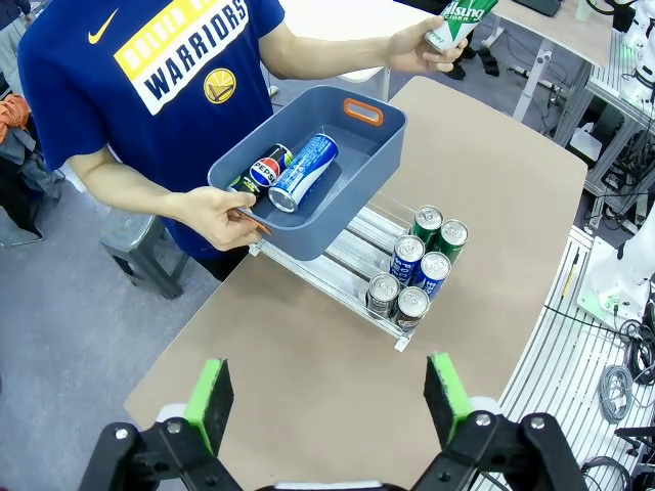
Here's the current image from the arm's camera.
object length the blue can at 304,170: 5.4 in
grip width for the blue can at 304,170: 1.8 in
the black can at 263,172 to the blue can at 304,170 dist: 2.4 in
